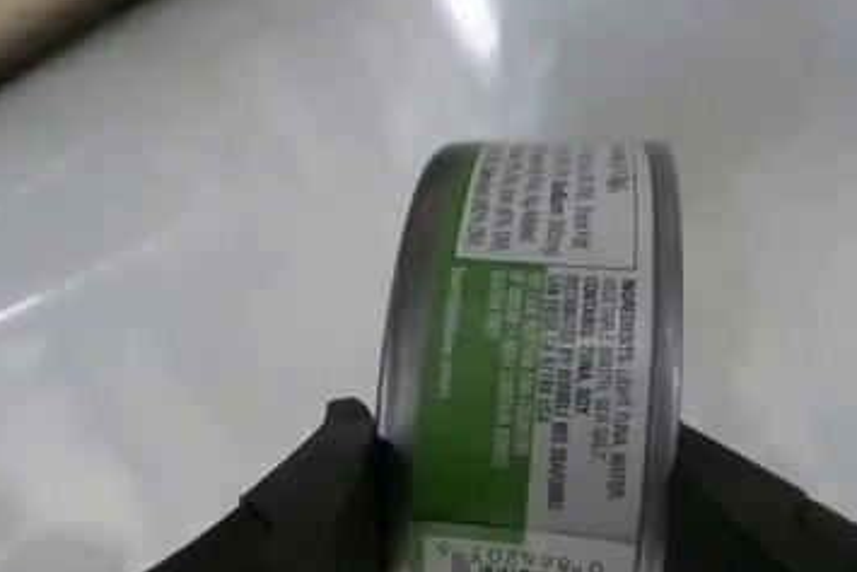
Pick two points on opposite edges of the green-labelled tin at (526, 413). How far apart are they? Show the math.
Actual size ≈ 3.3 cm
Opposite edges: (376, 397), (676, 429)
Apparent size = √((676 - 376)² + (429 - 397)²) = 302 px
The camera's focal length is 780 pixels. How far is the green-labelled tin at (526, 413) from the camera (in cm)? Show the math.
Depth = focal length · actual size / apparent size = 780 · 3.3 / 302 = 8.5 cm
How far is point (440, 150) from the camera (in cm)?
10.8
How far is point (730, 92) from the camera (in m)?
0.188
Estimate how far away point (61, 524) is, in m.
0.335
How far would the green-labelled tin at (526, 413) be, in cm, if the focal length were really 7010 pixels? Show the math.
Depth = focal length · actual size / apparent size = 7010 · 3.3 / 302 = 76.6 cm
